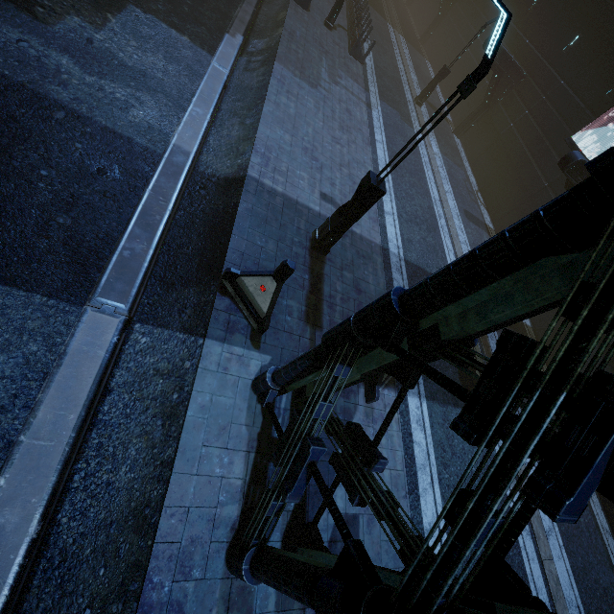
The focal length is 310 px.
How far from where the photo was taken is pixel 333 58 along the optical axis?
16.3 metres

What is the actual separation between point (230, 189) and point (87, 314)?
4982 millimetres

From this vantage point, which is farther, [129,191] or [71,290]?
[129,191]

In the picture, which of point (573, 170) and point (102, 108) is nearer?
point (102, 108)

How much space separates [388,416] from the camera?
426cm

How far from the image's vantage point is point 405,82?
22.1 m

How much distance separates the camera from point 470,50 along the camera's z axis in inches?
1021

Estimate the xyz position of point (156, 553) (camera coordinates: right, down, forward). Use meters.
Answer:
(-2.02, 3.31, 4.13)

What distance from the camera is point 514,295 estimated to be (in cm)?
300

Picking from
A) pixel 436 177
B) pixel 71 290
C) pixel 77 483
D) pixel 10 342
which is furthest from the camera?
pixel 436 177

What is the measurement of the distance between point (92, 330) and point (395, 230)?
10079 millimetres

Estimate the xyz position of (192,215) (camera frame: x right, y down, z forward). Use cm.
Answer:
(-301, -240, 805)

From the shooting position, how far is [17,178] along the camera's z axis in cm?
630

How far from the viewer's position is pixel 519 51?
20.9 meters

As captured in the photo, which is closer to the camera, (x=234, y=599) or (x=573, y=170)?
(x=234, y=599)

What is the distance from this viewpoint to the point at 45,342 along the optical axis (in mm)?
5371

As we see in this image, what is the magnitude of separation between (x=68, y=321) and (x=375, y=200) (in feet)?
22.2

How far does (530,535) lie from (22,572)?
10.9m

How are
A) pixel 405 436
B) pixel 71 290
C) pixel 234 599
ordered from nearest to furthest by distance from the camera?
1. pixel 234 599
2. pixel 71 290
3. pixel 405 436

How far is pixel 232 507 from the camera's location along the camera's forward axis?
484 centimetres

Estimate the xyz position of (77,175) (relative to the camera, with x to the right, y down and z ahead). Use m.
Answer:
(-5.25, -3.01, 7.02)

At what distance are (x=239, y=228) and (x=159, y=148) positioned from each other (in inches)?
149

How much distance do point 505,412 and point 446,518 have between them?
0.84 metres
